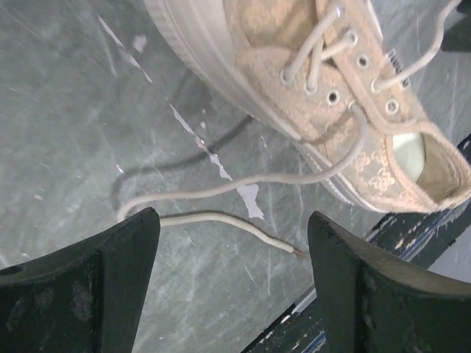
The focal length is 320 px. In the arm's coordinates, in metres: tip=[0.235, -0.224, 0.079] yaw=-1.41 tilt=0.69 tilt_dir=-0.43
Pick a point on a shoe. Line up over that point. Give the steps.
Shoe: pixel (346, 95)
Going straight down, the gripper lands at: (189, 170)
Gap right in the picture ≈ 0.078 m
Gap up in the picture ≈ 0.051 m
Picture right, in the arm's axes = (cos(yaw), sin(yaw)) = (cos(-1.41), sin(-1.41)) = (0.160, -0.987)
Picture up, in the arm's axes = (-sin(yaw), cos(yaw)) = (0.987, 0.160)
Move = gap right × picture right + gap up × picture up = 0.078 × (0.160, -0.987) + 0.051 × (0.987, 0.160) = (0.063, -0.069) m
Goal = tip + move = (0.235, -0.224) + (0.063, -0.069) = (0.298, -0.293) m
Distance to move = √(0.063² + (-0.069)²) = 0.093 m
Lined up before the move (within 0.02 m)? 0.093 ≥ 0.02, so no
